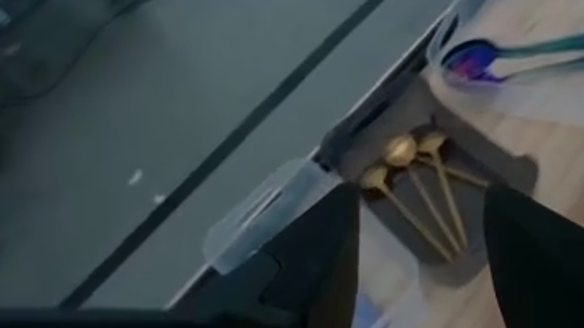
deeper object, the gold spoons located at x=401, y=151 vs point x=237, y=63:
point x=237, y=63
camera-to-rainbow spoons located at x=533, y=56 distance:
59 cm
far object point x=66, y=159 vs point x=419, y=123:
point x=66, y=159
farther from viewpoint point x=196, y=105 vs point x=484, y=305:
point x=196, y=105
Distance (the gold spoons located at x=401, y=151, the rainbow spoons located at x=533, y=56):
20 cm
point x=181, y=184 depth estimate:
193 cm
